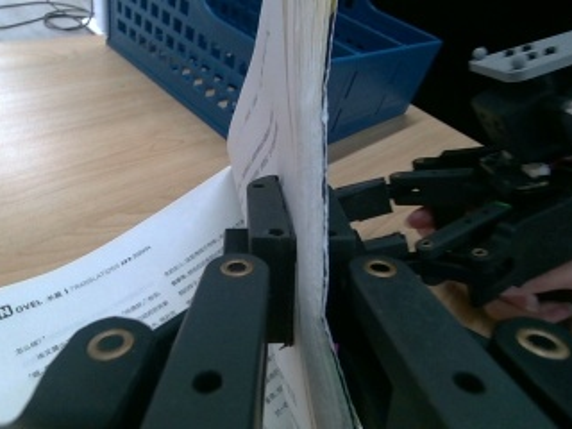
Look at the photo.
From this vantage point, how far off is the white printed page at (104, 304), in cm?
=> Its depth is about 19.5 centimeters.
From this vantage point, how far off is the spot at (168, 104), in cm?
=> Its depth is about 35.8 centimeters.
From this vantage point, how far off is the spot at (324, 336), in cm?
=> Its depth is about 7.5 centimeters.
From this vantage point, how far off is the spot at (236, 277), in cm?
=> Its depth is about 7.1 centimeters.
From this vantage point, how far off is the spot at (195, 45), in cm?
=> Its depth is about 32.5 centimeters.
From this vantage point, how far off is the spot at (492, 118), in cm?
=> Its depth is about 18.1 centimeters.
